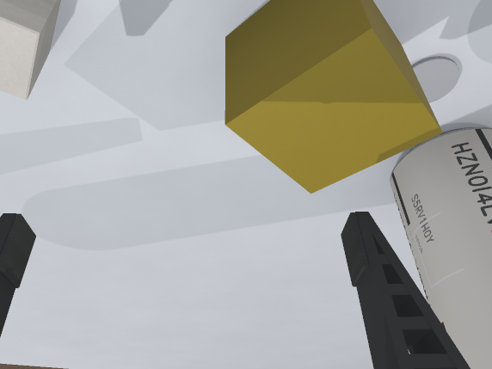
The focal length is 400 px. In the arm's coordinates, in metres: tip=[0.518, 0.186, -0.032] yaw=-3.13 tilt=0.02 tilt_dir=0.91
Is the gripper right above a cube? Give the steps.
Cube: pixel (0, 28)
Going straight down, the gripper lands at: (196, 96)
Error right in the picture ≈ -0.048 m
Error up in the picture ≈ 0.044 m
Picture right, in the arm's axes = (cos(yaw), sin(yaw)) = (cos(-3.13), sin(-3.13)) = (-1.000, -0.012)
Picture up, in the arm's axes = (-sin(yaw), cos(yaw)) = (0.012, -1.000)
Move = error right × picture right + error up × picture up = -0.048 × (-1.000, -0.012) + 0.044 × (0.012, -1.000) = (0.049, -0.043) m
New position = tip + move = (0.518, 0.186) + (0.049, -0.043) = (0.567, 0.143) m
Distance to move = √(0.049² + (-0.043)²) = 0.065 m
Lined up (within 0.02 m)? 0.065 ≥ 0.02, so no
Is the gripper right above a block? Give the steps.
Block: pixel (323, 83)
Going straight down, the gripper lands at: (196, 96)
Error right in the picture ≈ 0.034 m
Error up in the picture ≈ 0.040 m
Picture right, in the arm's axes = (cos(yaw), sin(yaw)) = (cos(-3.13), sin(-3.13)) = (-1.000, -0.012)
Picture up, in the arm's axes = (-sin(yaw), cos(yaw)) = (0.012, -1.000)
Move = error right × picture right + error up × picture up = 0.034 × (-1.000, -0.012) + 0.040 × (0.012, -1.000) = (-0.034, -0.040) m
New position = tip + move = (0.518, 0.186) + (-0.034, -0.040) = (0.484, 0.146) m
Distance to move = √((-0.034)² + (-0.040)²) = 0.052 m
Lined up (within 0.02 m)? 0.052 ≥ 0.02, so no
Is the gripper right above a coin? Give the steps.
Coin: pixel (436, 76)
Going straight down, the gripper lands at: (196, 96)
Error right in the picture ≈ 0.086 m
Error up in the picture ≈ 0.012 m
Picture right, in the arm's axes = (cos(yaw), sin(yaw)) = (cos(-3.13), sin(-3.13)) = (-1.000, -0.012)
Picture up, in the arm's axes = (-sin(yaw), cos(yaw)) = (0.012, -1.000)
Move = error right × picture right + error up × picture up = 0.086 × (-1.000, -0.012) + 0.012 × (0.012, -1.000) = (-0.086, -0.013) m
New position = tip + move = (0.518, 0.186) + (-0.086, -0.013) = (0.432, 0.173) m
Distance to move = √((-0.086)² + (-0.013)²) = 0.087 m
Lined up (within 0.02 m)? 0.087 ≥ 0.02, so no
